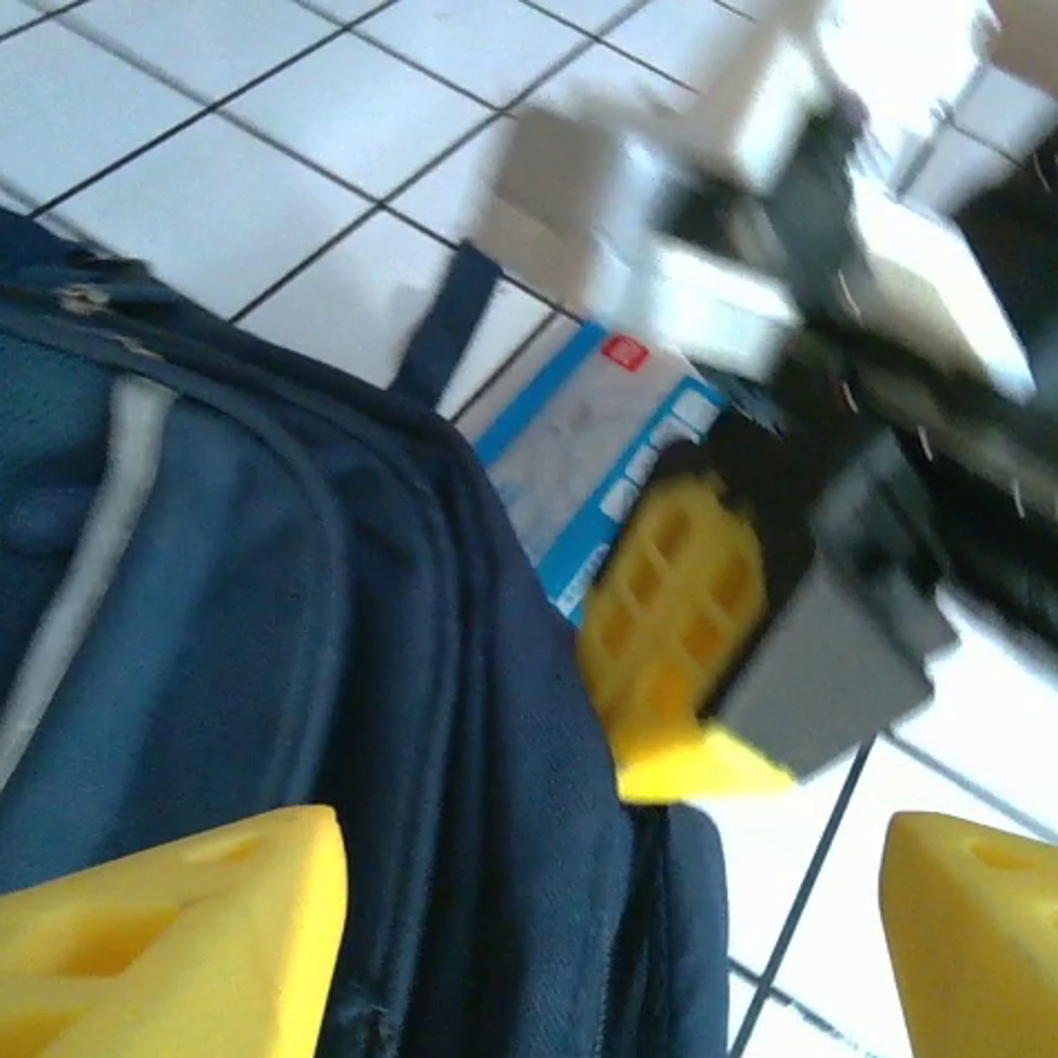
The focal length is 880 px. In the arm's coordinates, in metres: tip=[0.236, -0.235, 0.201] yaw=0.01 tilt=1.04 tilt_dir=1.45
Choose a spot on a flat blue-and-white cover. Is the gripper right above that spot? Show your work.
Flat blue-and-white cover: pixel (580, 444)
Going straight down, the gripper lands at: (522, 946)
Offset right in the image ≈ 0.029 m
Offset up in the image ≈ 0.203 m
Image right, in the arm's axes = (cos(yaw), sin(yaw)) = (cos(0.01), sin(0.01)) = (1.000, 0.010)
Image up, in the arm's axes = (-sin(yaw), cos(yaw)) = (-0.010, 1.000)
Move = offset right * image right + offset up * image up = 0.029 * (1.000, 0.010) + 0.203 * (-0.010, 1.000) = (0.027, 0.203) m
Goal = tip + move = (0.236, -0.235) + (0.027, 0.203) = (0.263, -0.032) m
Distance to move = sqrt(0.027^2 + 0.203^2) = 0.205 m
Lined up (within 0.02 m)? 0.205 >= 0.02, so no
